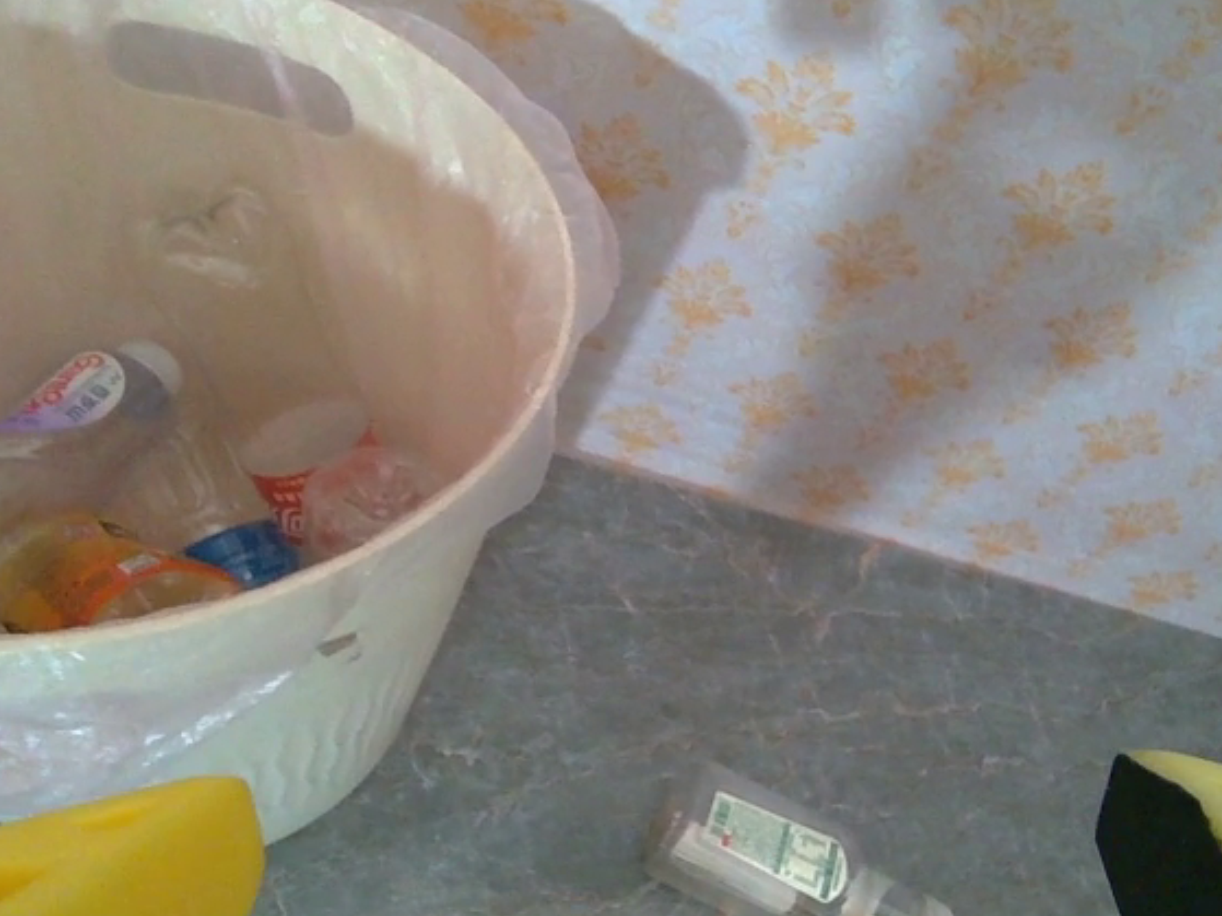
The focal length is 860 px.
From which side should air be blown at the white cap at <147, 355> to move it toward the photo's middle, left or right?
Left
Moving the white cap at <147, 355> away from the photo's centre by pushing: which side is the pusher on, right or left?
Right
